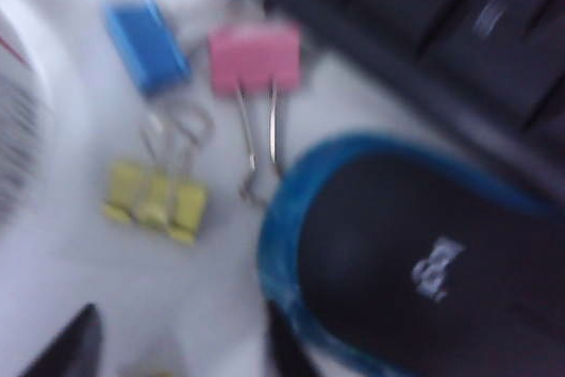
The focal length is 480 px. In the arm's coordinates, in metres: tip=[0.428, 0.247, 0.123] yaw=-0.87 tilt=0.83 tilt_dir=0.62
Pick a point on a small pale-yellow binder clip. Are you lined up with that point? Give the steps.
Small pale-yellow binder clip: pixel (158, 197)
Spot straight below the gripper: (186, 293)
Error right in the image: about -0.009 m
Error up in the image: about 0.025 m
Image right, in the arm's axes = (cos(yaw), sin(yaw)) = (cos(-0.87), sin(-0.87)) = (0.645, -0.764)
Image up, in the arm's axes = (-sin(yaw), cos(yaw)) = (0.764, 0.645)
Move = error right * image right + error up * image up = -0.009 * (0.645, -0.764) + 0.025 * (0.764, 0.645) = (0.013, 0.023) m
New position = tip + move = (0.428, 0.247) + (0.013, 0.023) = (0.441, 0.270) m
Length of the move = sqrt(0.013^2 + 0.023^2) = 0.026 m
Lined up (within 0.02 m)? 0.026 >= 0.02, so no
